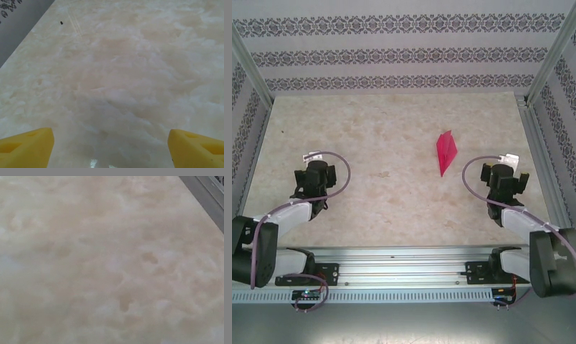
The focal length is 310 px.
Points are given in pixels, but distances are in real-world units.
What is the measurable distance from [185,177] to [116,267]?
0.594 ft

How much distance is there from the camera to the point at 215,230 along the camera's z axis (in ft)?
0.93

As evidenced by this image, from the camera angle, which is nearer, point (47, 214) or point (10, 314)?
point (10, 314)

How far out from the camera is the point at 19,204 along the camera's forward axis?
274 millimetres

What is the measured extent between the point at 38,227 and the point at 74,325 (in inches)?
3.70

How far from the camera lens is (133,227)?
0.27m

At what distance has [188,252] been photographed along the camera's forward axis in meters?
0.26

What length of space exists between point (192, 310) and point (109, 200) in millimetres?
132

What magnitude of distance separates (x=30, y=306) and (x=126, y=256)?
0.273ft

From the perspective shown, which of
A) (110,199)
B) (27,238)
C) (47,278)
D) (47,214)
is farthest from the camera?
(110,199)

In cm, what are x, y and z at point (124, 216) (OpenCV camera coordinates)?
(1.2, -3.9, 28.0)

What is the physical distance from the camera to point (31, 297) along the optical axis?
21.7 centimetres

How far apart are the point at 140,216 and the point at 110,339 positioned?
126mm

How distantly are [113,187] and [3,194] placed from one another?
10.0 centimetres

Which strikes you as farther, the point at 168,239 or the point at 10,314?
the point at 168,239

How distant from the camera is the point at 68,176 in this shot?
30.8cm

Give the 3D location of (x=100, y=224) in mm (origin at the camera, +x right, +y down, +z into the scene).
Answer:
(-9, -30, 270)

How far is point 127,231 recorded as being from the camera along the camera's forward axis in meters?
0.27

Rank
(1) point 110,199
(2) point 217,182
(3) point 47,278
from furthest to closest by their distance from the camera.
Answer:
(2) point 217,182
(1) point 110,199
(3) point 47,278

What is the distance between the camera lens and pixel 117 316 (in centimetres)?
21.4

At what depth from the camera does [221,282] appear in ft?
0.80

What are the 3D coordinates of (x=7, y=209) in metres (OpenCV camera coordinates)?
(-0.087, -0.042, 0.269)
